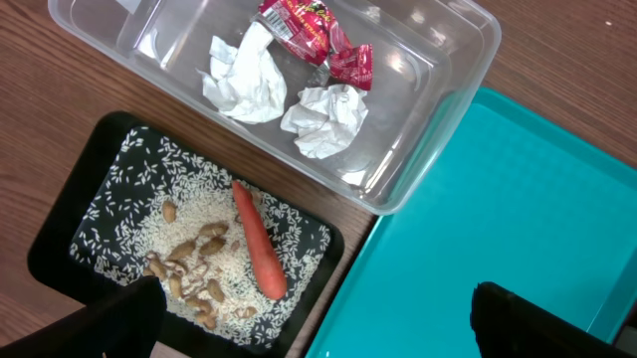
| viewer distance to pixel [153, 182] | 35 centimeters. |
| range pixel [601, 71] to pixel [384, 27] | 26 centimeters. |
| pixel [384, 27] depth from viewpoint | 35 centimeters. |
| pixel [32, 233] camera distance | 35 centimeters. |
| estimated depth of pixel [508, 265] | 37 centimeters. |
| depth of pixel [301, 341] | 36 centimeters. |
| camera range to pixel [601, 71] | 37 centimeters. |
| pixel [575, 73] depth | 37 centimeters. |
